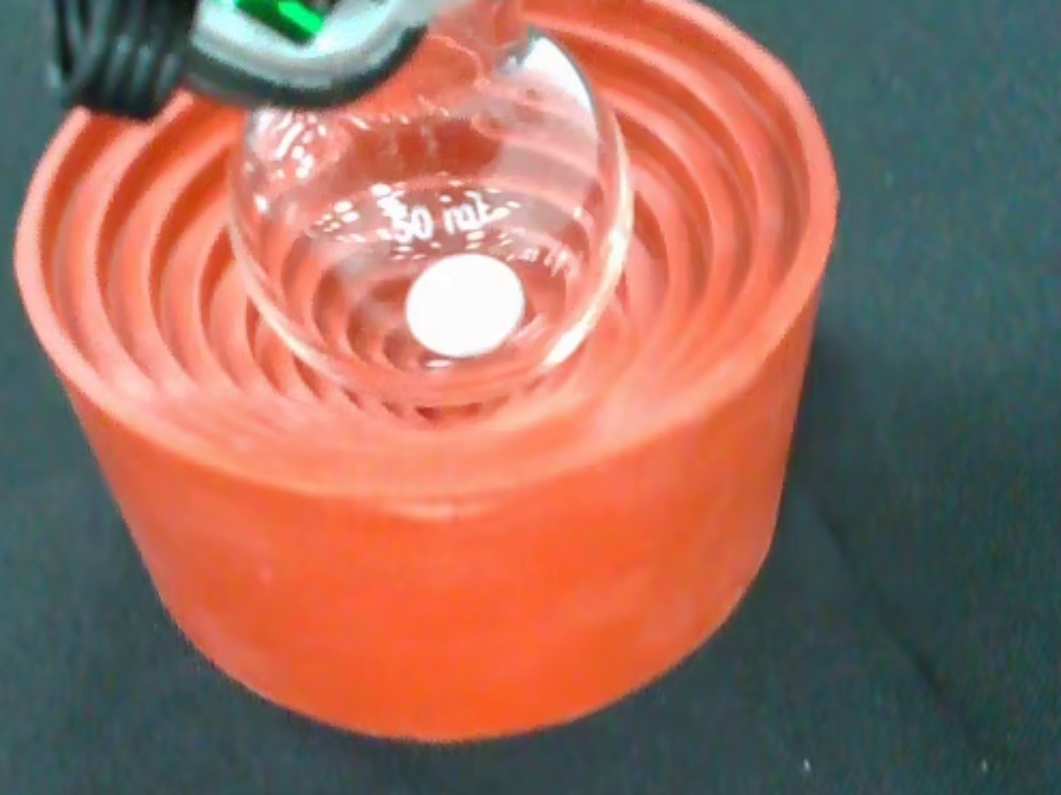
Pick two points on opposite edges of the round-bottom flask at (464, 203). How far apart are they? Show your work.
Physical span ≈ 4.6 cm
Edges: (268, 325), (609, 114)
Span in pixels = √((609 − 268)² + (325 − 114)²) = 401 px
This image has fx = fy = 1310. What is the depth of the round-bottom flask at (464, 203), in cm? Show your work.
Depth = focal length × physical span / span in pixels = 1310 × 4.6 / 401 = 15.0 cm
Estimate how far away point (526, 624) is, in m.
0.15
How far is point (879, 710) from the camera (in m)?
0.16
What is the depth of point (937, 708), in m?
0.16
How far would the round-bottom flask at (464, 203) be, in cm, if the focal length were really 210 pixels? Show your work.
Depth = focal length × physical span / span in pixels = 210 × 4.6 / 401 = 2.4 cm
